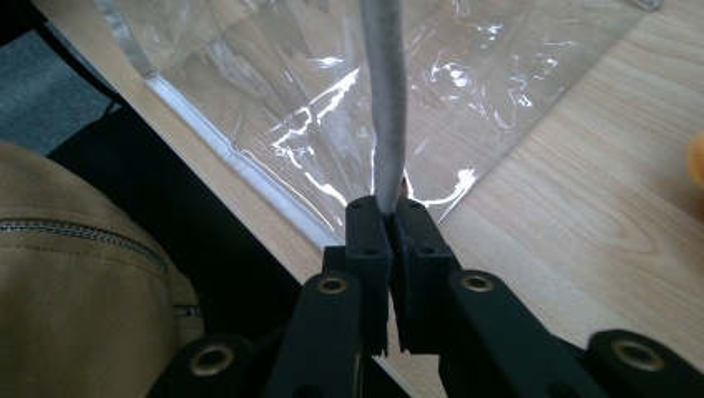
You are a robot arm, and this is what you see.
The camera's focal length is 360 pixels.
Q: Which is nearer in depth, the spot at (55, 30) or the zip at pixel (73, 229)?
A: Weighing the spot at (55, 30) against the zip at pixel (73, 229) for camera distance, the nearer is the zip at pixel (73, 229).
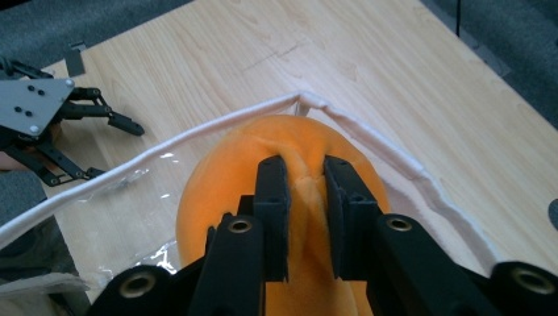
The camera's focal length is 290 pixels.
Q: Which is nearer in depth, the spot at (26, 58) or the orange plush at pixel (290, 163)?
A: Weighing the spot at (26, 58) against the orange plush at pixel (290, 163) for camera distance, the nearer is the orange plush at pixel (290, 163).
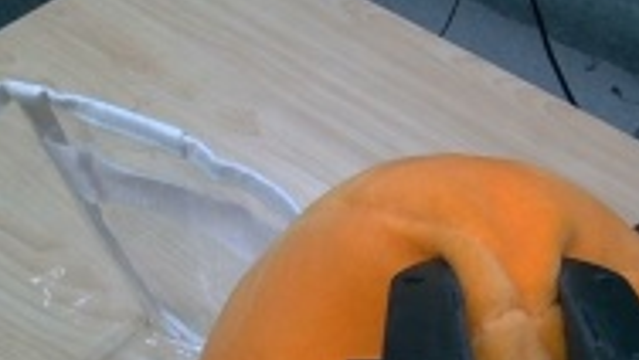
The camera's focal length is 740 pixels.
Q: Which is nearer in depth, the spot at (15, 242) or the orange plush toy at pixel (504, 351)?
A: Weighing the spot at (15, 242) against the orange plush toy at pixel (504, 351) for camera distance, the nearer is the orange plush toy at pixel (504, 351).
